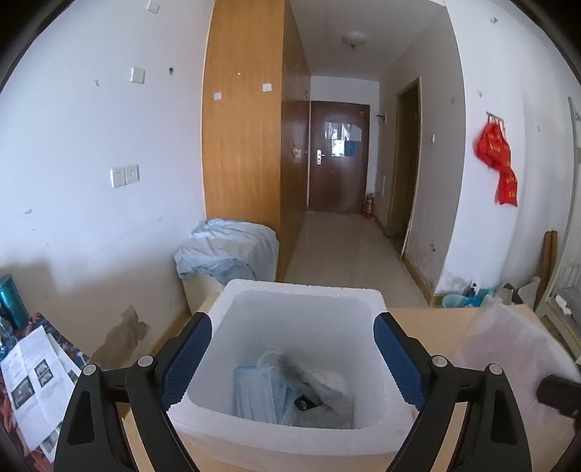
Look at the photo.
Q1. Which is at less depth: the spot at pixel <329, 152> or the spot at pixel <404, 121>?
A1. In the depth comparison of the spot at pixel <329, 152> and the spot at pixel <404, 121>, the closer one is the spot at pixel <404, 121>.

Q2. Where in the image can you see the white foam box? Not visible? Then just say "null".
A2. <301, 287>

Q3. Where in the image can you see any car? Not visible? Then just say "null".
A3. null

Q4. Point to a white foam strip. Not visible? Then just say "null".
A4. null

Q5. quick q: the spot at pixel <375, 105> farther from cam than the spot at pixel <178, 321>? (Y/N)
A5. Y

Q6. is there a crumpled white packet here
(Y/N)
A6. Y

